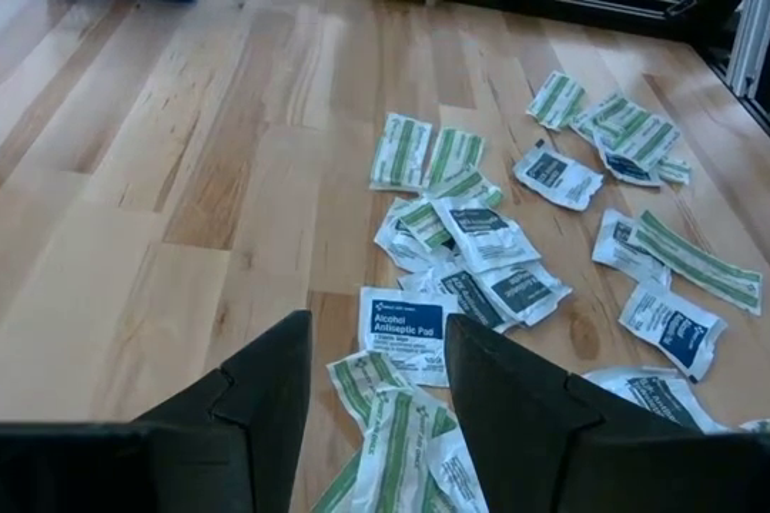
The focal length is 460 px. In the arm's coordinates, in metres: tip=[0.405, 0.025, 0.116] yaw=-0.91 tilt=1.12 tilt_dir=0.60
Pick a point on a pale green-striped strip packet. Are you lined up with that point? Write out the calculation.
Pale green-striped strip packet: pixel (732, 282)
Going straight down, the gripper lands at: (334, 488)
Offset right in the picture ≈ 0.254 m
Offset up in the picture ≈ 0.132 m
Picture right, in the arm's axes = (cos(yaw), sin(yaw)) = (cos(-0.91), sin(-0.91)) = (0.614, -0.790)
Picture up, in the arm's axes = (-sin(yaw), cos(yaw)) = (0.790, 0.614)
Move = offset right × picture right + offset up × picture up = 0.254 × (0.614, -0.790) + 0.132 × (0.790, 0.614) = (0.260, -0.120) m
Target = tip + move = (0.405, 0.025) + (0.260, -0.120) = (0.665, -0.095) m
Length of the move = √(0.260² + (-0.120)²) = 0.286 m
Lined up (within 0.02 m)? 0.286 ≥ 0.02, so no
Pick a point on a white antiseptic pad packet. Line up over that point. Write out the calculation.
White antiseptic pad packet: pixel (680, 328)
Going straight down, the gripper lands at: (334, 488)
Offset right in the picture ≈ 0.197 m
Offset up in the picture ≈ 0.092 m
Picture right, in the arm's axes = (cos(yaw), sin(yaw)) = (cos(-0.91), sin(-0.91)) = (0.614, -0.790)
Picture up, in the arm's axes = (-sin(yaw), cos(yaw)) = (0.790, 0.614)
Move = offset right × picture right + offset up × picture up = 0.197 × (0.614, -0.790) + 0.092 × (0.790, 0.614) = (0.194, -0.099) m
Target = tip + move = (0.405, 0.025) + (0.194, -0.099) = (0.599, -0.074) m
Length of the move = √(0.194² + (-0.099)²) = 0.218 m
Lined up already (within 0.02 m)? 0.218 ≥ 0.02, so no
